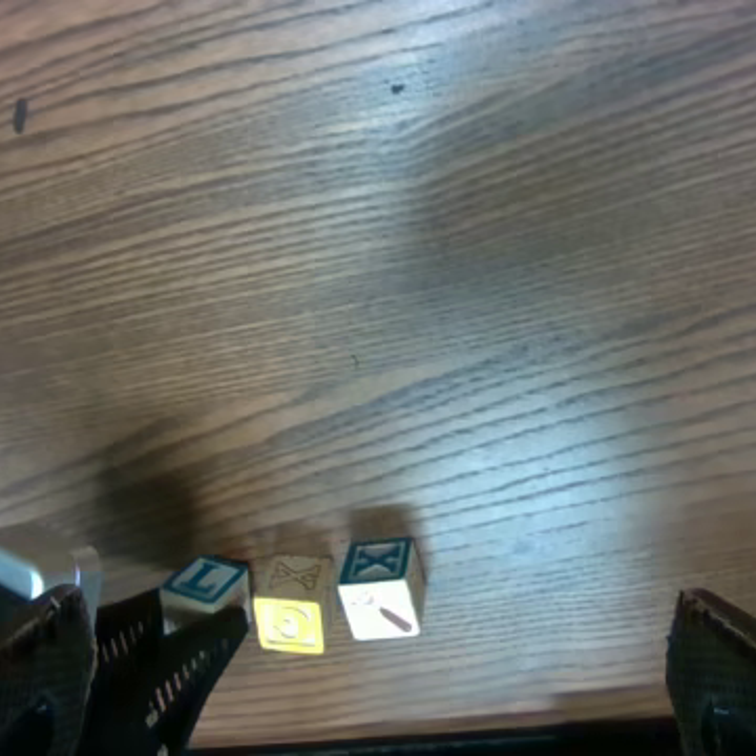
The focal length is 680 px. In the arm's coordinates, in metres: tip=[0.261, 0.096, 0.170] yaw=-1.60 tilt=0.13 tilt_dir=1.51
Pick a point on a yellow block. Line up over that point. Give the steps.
Yellow block: pixel (290, 631)
Where the gripper would land: (440, 275)
Offset right in the image ~ -0.057 m
Offset up in the image ~ -0.156 m
Image right, in the arm's axes = (cos(yaw), sin(yaw)) = (cos(-1.60), sin(-1.60)) = (-0.029, -1.000)
Image up, in the arm's axes = (-sin(yaw), cos(yaw)) = (1.000, -0.029)
Move = offset right * image right + offset up * image up = -0.057 * (-0.029, -1.000) + (-0.156) * (1.000, -0.029) = (-0.154, 0.062) m
Target = tip + move = (0.261, 0.096) + (-0.154, 0.062) = (0.107, 0.158) m
Length of the move = sqrt((-0.154)**2 + 0.062**2) = 0.166 m
Lined up already (within 0.02 m)? 0.166 >= 0.02, so no
